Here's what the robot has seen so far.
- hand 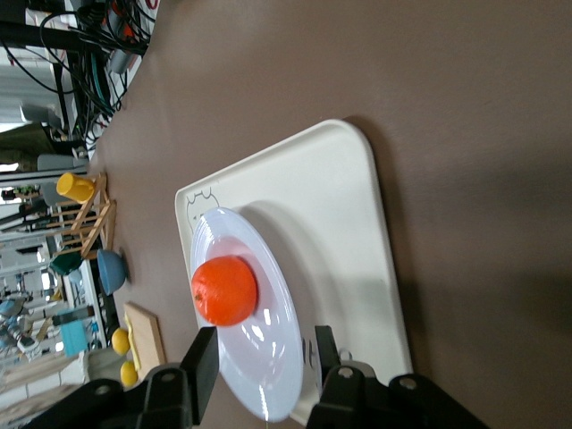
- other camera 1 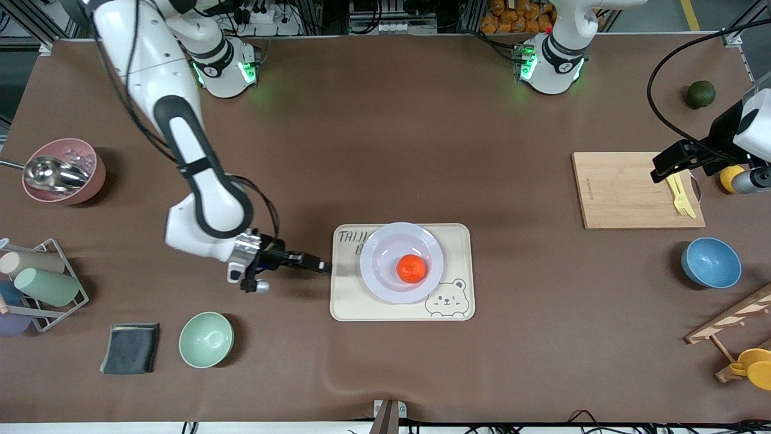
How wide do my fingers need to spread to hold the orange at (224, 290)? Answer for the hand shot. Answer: Around 0.068 m.
